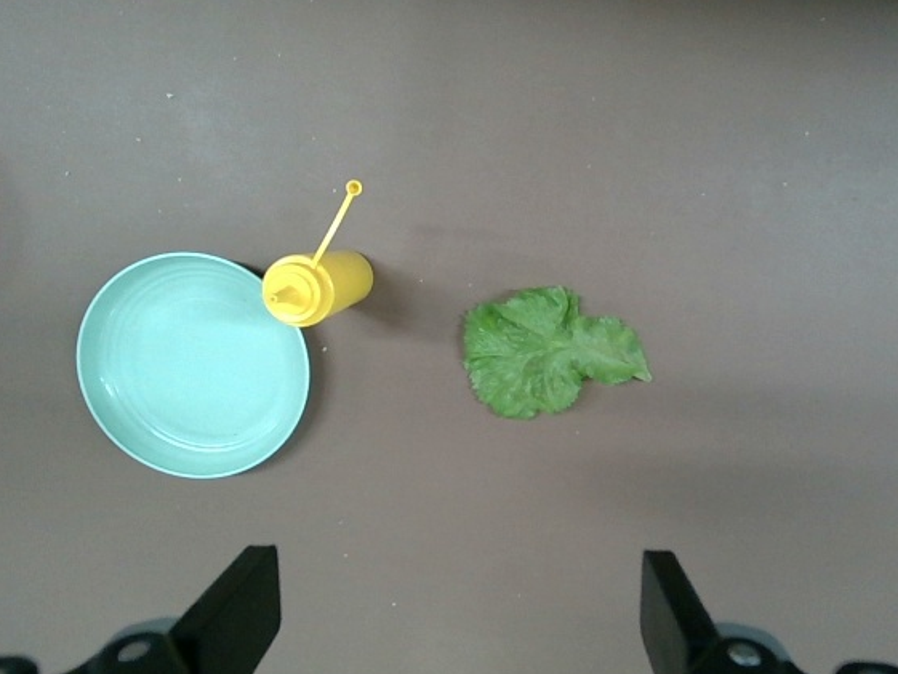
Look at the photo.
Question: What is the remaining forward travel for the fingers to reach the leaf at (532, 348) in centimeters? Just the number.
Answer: 38.7

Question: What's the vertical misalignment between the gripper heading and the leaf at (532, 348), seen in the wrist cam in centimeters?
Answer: 0.7 up

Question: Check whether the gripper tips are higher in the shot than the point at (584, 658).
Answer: yes

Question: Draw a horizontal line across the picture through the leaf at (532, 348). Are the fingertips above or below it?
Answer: below

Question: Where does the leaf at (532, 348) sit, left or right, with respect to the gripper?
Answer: right

